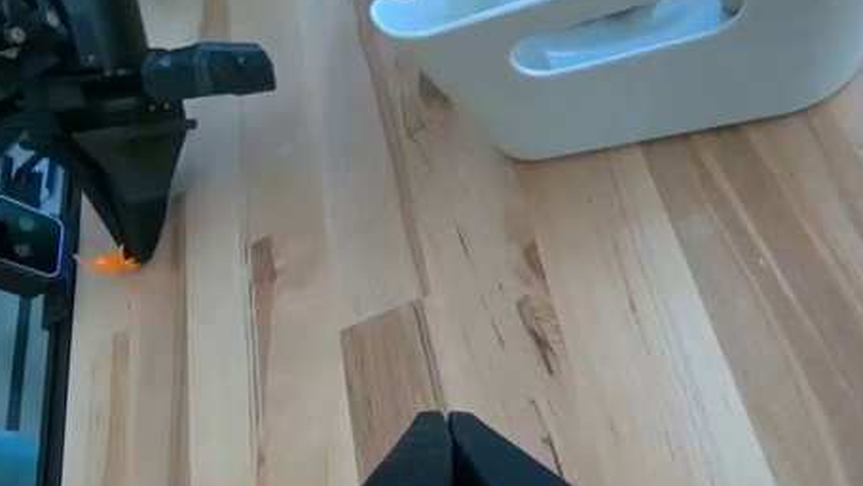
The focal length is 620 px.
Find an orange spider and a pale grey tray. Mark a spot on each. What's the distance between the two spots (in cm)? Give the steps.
Orange spider: at (112, 261), depth ≈ 35.4 cm
Pale grey tray: at (630, 69), depth ≈ 17.7 cm
Gap across the image ≈ 23.2 cm
Depth gap = 35.4 - 17.7 = 17.7 cm
Total distance = √(gap across the image² + depth gap²) = √(23.2² + 17.7²) = 29.2 cm
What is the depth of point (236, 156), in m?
0.331
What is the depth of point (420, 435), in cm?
9.4
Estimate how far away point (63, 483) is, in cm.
32.3
